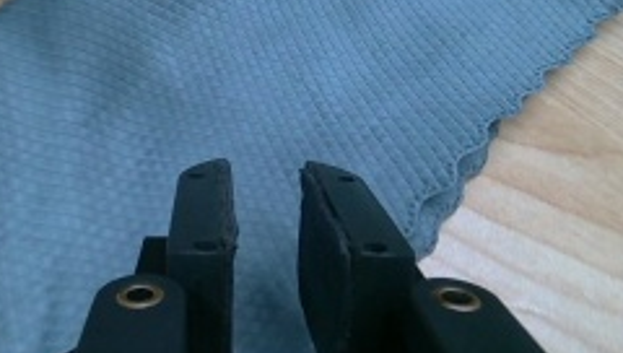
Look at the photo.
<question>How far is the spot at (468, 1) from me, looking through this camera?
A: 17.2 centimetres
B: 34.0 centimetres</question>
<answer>A</answer>
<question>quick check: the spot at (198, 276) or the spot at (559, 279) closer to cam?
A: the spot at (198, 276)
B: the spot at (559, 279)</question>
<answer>A</answer>
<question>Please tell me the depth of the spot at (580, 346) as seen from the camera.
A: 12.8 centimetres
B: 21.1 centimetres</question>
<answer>A</answer>
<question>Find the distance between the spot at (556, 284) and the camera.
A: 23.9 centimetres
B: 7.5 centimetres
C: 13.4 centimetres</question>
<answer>C</answer>
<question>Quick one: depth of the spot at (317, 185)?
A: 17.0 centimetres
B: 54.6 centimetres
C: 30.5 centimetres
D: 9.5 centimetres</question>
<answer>D</answer>
